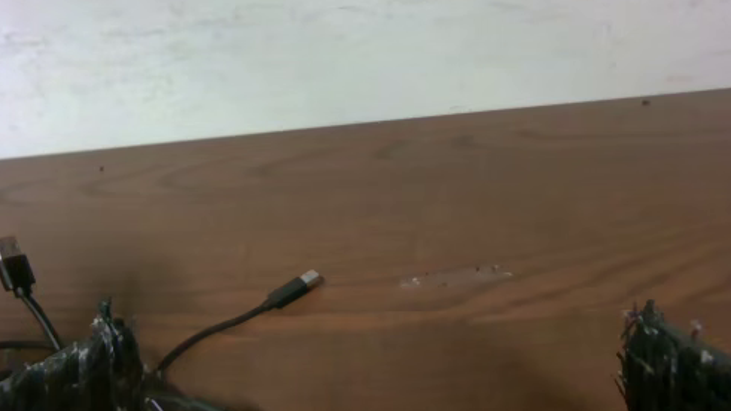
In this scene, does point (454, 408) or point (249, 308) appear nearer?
point (454, 408)

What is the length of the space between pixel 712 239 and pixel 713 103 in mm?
275

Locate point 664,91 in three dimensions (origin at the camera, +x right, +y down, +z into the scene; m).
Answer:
(0.376, -0.143, 0.592)

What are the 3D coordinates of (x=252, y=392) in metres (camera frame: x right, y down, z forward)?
(-0.068, 0.112, 0.294)

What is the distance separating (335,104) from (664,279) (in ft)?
1.326

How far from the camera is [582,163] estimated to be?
46.4 cm

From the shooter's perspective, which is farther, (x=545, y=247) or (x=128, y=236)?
(x=128, y=236)

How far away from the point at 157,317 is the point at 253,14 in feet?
1.147

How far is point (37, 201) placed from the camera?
54.7cm

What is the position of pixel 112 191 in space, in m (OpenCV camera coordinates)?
(-0.283, -0.016, 0.543)

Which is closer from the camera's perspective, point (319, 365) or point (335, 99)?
point (319, 365)

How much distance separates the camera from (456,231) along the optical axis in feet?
1.307

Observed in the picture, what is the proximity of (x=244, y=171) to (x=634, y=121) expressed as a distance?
1.426ft

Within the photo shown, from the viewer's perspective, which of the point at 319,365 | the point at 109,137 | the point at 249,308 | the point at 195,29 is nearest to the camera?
the point at 319,365

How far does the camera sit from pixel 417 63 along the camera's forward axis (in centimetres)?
57.0

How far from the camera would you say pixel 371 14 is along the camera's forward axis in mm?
540

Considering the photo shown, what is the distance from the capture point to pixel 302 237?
0.421 metres

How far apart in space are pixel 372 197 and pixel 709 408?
1.302 feet

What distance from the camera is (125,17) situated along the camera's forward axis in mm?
541

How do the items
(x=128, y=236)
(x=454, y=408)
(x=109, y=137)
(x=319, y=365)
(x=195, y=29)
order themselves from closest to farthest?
(x=454, y=408)
(x=319, y=365)
(x=128, y=236)
(x=195, y=29)
(x=109, y=137)

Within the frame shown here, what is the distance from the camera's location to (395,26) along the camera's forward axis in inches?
21.53

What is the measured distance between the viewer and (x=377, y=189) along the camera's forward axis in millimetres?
471

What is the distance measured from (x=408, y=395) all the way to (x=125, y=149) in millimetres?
527
